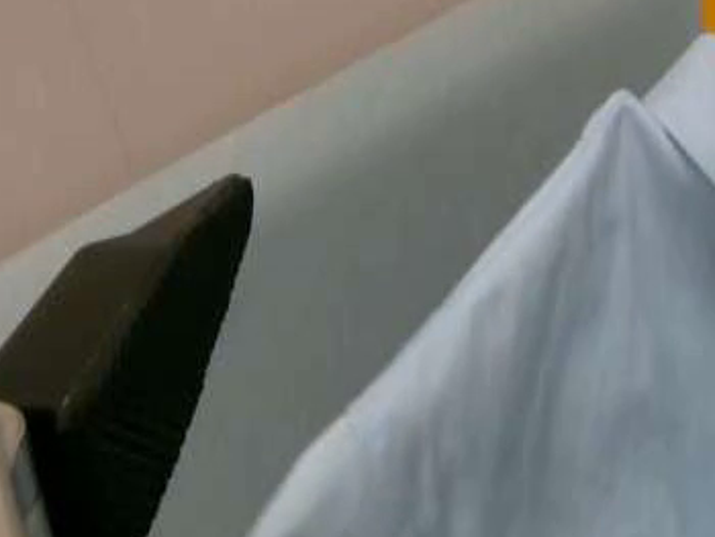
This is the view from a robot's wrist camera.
**Question:** dist pixel column 570, row 348 to pixel column 221, row 60 in cm?
**Answer:** 48.0cm

**Question:** What's the z-distance of pixel column 256, row 413 from the camera in cm?
**Answer:** 57.1cm

**Question:** Can you tell how far pixel column 570, row 348 is from the camera in cm?
**Answer:** 23.2cm

**Question:** Pixel column 158, row 19 — depth in cm?
**Answer:** 60.2cm

**Question:** What depth does the camera see pixel column 513, row 43 at in cm?
**Answer:** 61.7cm

**Question:** In this picture, how far from the camera is pixel column 221, row 60 in cm?
**Answer:** 63.4cm

**Question:** Estimate depth: pixel column 262, row 335. In cm, please.
**Answer:** 56.3cm

